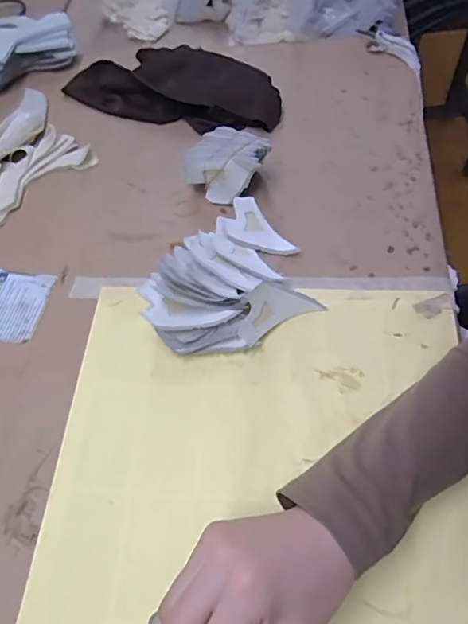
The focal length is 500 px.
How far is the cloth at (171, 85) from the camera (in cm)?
57.0
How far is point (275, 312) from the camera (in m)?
0.409
